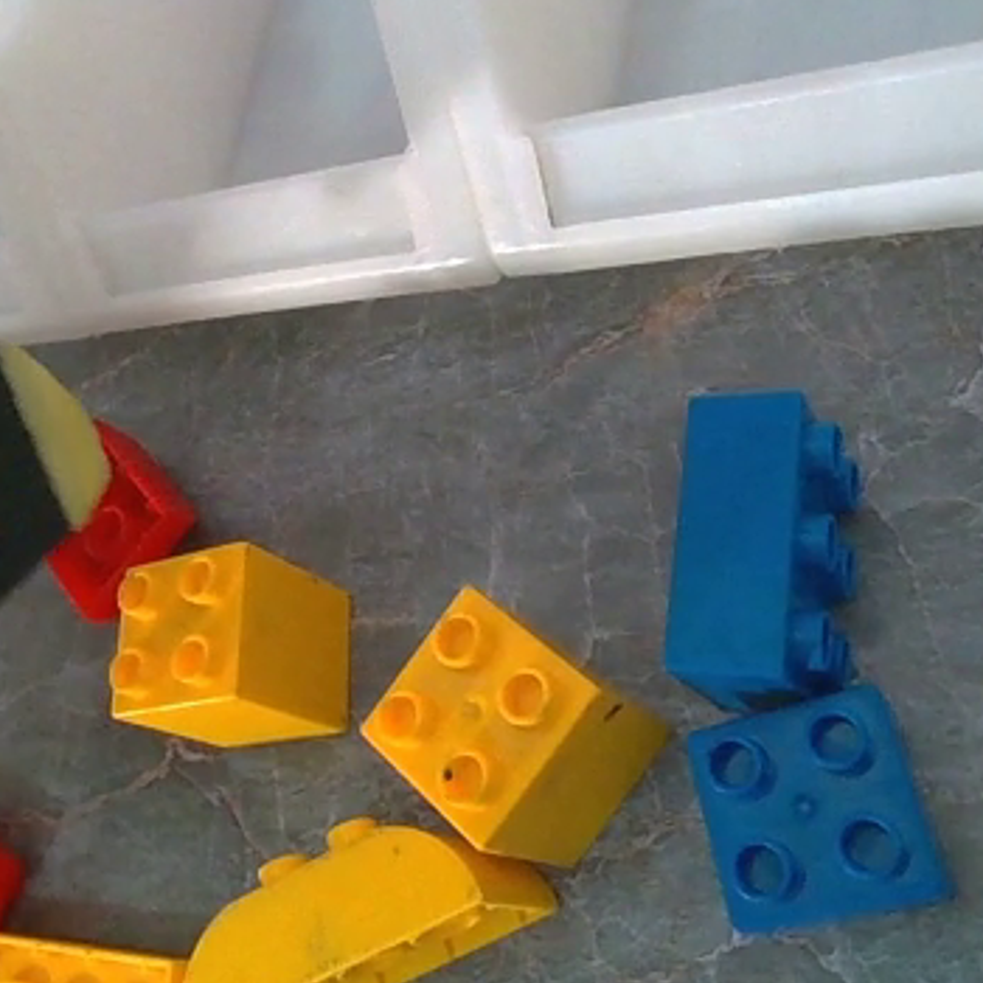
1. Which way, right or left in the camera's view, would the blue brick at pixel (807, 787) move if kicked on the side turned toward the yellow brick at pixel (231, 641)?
right
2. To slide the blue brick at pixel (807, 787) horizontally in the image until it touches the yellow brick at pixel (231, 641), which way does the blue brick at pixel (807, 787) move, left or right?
left
